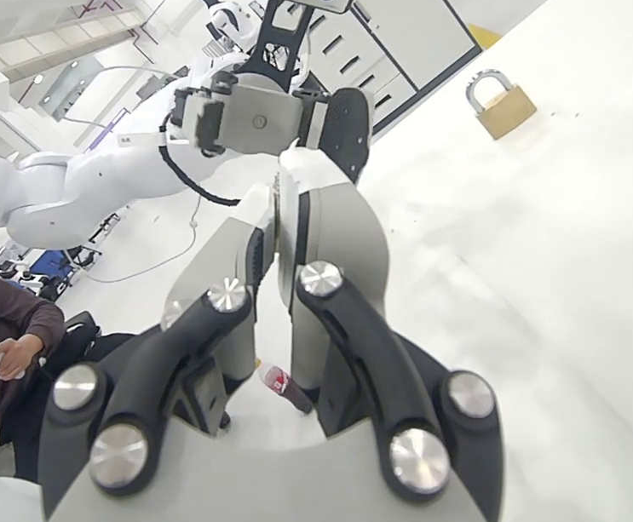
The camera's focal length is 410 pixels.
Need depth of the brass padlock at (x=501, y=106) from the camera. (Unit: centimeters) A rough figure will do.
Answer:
37
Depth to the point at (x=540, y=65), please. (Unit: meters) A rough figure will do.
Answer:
0.41
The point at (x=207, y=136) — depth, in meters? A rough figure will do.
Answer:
0.23
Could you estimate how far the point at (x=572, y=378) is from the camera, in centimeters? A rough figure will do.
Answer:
24
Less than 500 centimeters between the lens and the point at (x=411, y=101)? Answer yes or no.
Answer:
yes
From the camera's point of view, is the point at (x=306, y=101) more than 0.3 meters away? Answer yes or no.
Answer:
no
